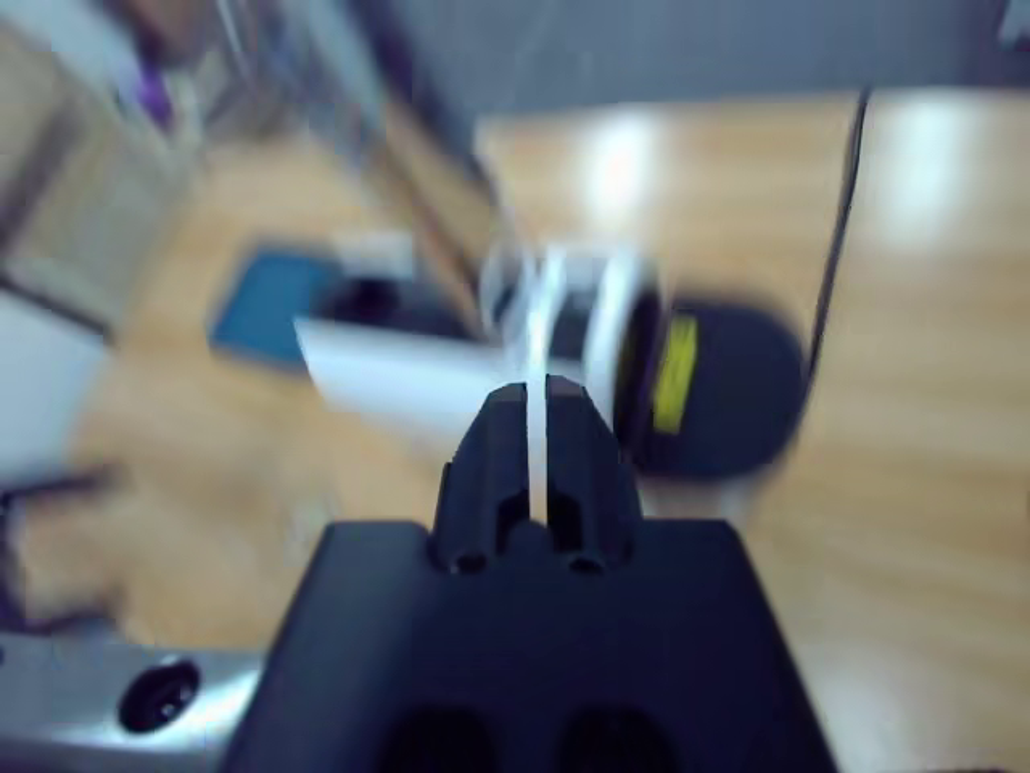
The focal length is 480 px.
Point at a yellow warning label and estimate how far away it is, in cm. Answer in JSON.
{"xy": [681, 345], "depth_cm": 24.1}
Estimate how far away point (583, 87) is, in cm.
168.8
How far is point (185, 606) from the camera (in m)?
0.531
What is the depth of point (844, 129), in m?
0.433
